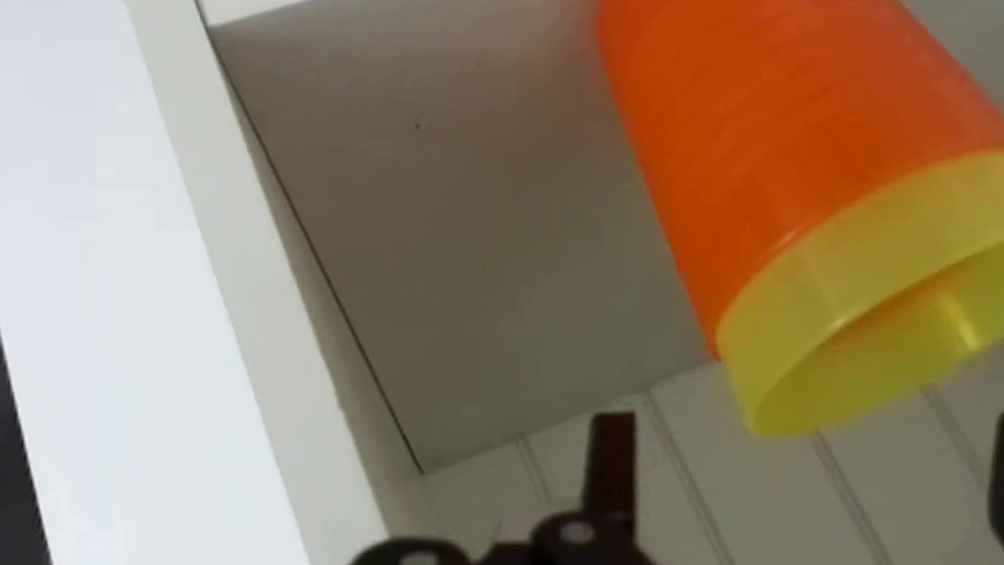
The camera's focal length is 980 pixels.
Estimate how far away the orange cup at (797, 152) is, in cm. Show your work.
True span ~ 6.5 cm
Edge pixels: (670, 248), (940, 44)
Span in the image = sqrt((940 - 670)**2 + (248 - 44)**2) = 338 px
Distance from the camera = focal length * true span / span in the image = 980 * 6.5 / 338 = 18.8 cm
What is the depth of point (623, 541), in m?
0.121
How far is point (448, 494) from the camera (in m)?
0.449
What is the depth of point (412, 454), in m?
0.424
